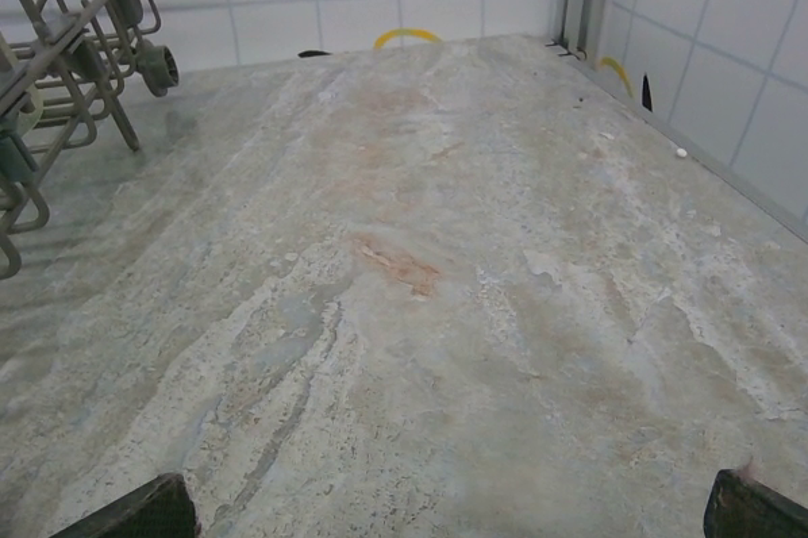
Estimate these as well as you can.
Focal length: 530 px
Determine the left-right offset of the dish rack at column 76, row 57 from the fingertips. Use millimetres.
Left by 168 millimeters
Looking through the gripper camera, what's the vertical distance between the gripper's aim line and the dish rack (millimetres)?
Up by 72 millimeters
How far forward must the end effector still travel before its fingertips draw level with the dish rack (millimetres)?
190 millimeters
